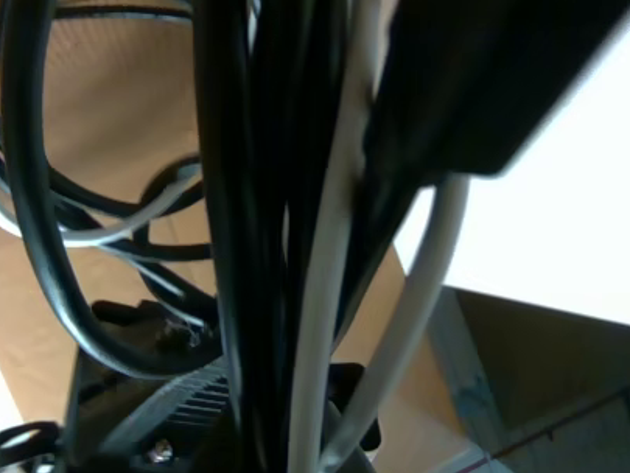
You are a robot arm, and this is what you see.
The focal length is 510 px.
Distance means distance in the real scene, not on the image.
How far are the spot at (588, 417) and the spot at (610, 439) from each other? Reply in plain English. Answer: Roughly 0.4 feet in a straight line.
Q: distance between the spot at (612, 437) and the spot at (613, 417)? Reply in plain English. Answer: Roughly 0.4 feet in a straight line.
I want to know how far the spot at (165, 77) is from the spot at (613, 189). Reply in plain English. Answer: 1.3 feet
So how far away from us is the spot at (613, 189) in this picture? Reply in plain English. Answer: 1.6 feet.
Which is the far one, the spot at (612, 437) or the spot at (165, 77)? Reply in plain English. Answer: The spot at (612, 437), by depth.
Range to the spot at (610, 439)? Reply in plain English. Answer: 6.7 feet or so.
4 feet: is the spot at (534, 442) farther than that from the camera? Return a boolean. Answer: true
